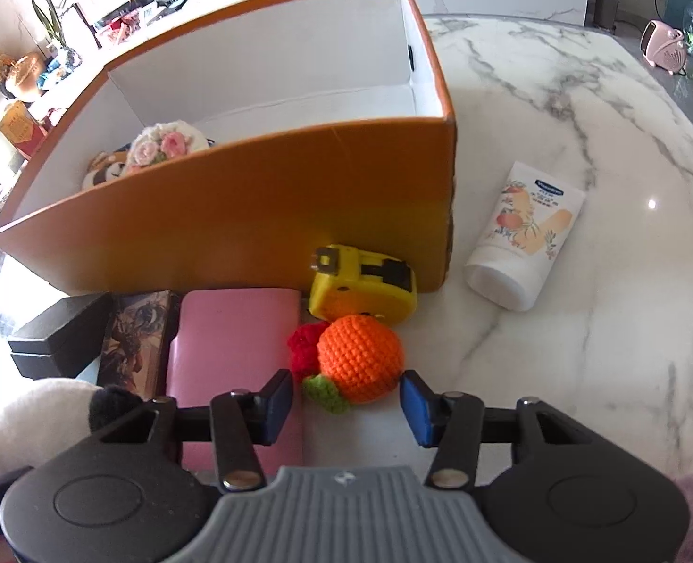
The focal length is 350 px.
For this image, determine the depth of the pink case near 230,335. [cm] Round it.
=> About 16 cm.
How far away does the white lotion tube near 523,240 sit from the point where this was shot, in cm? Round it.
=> Looks like 17 cm.
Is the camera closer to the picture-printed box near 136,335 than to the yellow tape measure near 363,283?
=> no
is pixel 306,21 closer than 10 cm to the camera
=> no
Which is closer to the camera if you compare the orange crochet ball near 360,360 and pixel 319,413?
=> The orange crochet ball near 360,360 is closest.
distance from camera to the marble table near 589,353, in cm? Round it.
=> The camera is 16 cm from the marble table near 589,353.
